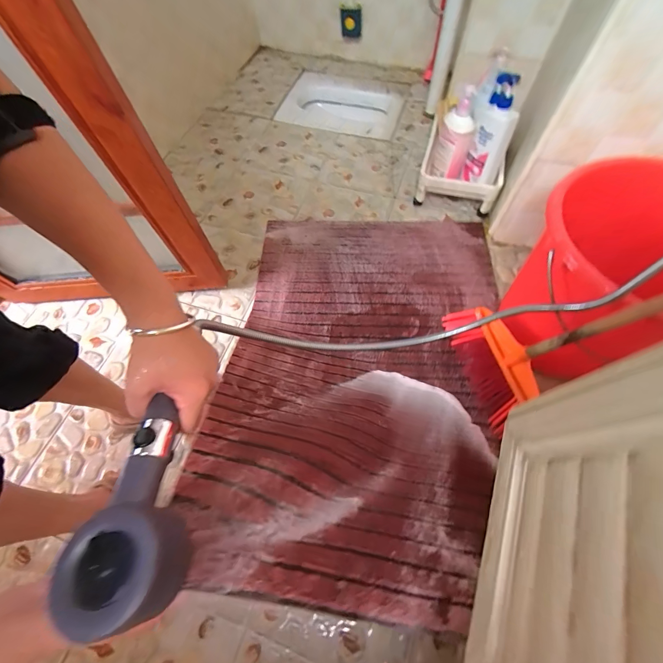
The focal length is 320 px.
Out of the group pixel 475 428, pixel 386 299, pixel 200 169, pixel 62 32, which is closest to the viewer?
pixel 62 32

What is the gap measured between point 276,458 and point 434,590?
264mm

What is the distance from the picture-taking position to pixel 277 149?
1274 millimetres

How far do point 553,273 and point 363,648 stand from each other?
77.2 cm

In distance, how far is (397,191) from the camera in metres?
1.132

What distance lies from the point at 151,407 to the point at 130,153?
505mm

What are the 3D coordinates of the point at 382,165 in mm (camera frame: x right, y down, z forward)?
(199, -644, 1224)

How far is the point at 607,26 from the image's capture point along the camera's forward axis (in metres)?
0.553

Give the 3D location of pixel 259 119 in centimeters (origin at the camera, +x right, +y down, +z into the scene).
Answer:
(-32.2, -94.1, 140.5)

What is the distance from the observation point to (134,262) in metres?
0.273

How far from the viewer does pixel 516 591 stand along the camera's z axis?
0.856 feet

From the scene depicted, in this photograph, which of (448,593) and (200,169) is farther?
(200,169)

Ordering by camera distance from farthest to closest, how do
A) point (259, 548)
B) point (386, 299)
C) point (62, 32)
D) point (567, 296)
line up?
point (386, 299)
point (567, 296)
point (62, 32)
point (259, 548)

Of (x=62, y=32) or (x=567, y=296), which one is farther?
(x=567, y=296)

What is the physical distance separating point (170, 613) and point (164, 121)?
1605 millimetres

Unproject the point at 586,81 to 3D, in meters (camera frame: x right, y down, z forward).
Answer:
(0.491, -0.480, 0.608)

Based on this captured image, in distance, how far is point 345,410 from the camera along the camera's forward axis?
2.086 feet

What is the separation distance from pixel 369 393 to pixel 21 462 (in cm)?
83.9

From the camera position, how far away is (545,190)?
819 mm

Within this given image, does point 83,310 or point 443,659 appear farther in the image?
point 83,310

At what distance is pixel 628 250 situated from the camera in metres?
0.714

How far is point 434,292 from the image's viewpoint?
0.915 meters

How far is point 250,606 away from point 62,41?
960 millimetres
